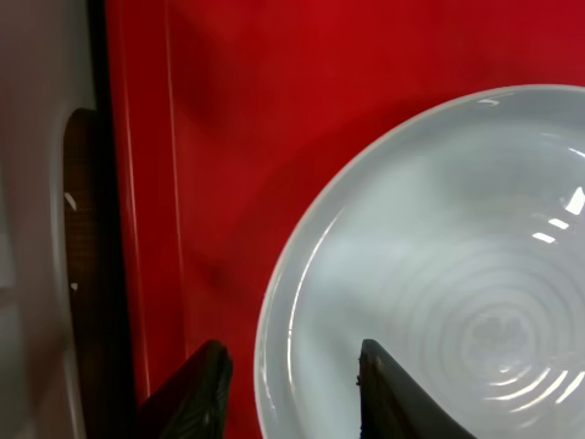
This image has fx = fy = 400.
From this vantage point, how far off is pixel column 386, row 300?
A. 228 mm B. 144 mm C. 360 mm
B
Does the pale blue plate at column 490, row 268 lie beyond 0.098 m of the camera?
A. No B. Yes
B
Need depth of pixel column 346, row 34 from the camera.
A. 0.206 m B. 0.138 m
B
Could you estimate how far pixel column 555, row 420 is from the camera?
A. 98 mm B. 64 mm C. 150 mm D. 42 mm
C
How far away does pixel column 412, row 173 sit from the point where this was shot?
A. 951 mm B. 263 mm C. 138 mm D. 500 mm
C
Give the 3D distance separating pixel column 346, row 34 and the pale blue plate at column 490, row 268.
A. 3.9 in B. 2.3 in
A
